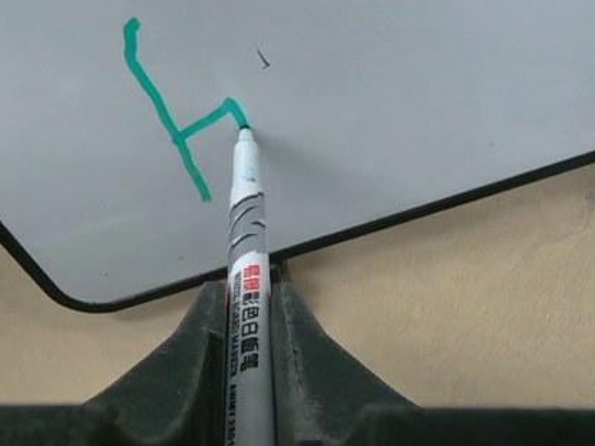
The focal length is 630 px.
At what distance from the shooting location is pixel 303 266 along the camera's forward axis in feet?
0.869

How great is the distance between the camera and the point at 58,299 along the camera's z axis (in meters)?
0.240

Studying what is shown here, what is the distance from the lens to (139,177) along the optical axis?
207 mm

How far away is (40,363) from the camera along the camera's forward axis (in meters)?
0.267

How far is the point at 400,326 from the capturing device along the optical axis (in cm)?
25.8

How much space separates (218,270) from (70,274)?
5.7 centimetres

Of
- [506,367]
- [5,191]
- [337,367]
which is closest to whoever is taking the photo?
[337,367]

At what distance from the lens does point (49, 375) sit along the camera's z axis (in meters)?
0.266

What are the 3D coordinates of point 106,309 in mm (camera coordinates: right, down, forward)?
(-78, 35, 248)

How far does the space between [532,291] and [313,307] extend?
0.088m

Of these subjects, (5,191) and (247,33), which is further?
(5,191)

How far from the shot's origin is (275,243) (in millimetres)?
240

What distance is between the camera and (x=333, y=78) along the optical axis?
0.638 feet

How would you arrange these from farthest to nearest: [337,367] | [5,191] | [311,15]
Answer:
[5,191]
[311,15]
[337,367]

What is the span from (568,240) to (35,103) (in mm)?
207

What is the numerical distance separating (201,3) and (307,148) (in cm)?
6.2

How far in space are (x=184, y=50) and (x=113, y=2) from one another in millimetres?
24

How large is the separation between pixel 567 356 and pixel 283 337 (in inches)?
7.30

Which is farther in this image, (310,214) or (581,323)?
(581,323)

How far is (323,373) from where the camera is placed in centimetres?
8.9

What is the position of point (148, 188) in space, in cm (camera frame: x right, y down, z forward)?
(-5.2, -1.2, 21.2)

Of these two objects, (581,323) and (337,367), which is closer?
(337,367)

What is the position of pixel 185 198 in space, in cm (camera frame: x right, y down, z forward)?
(-4.0, -0.8, 21.7)
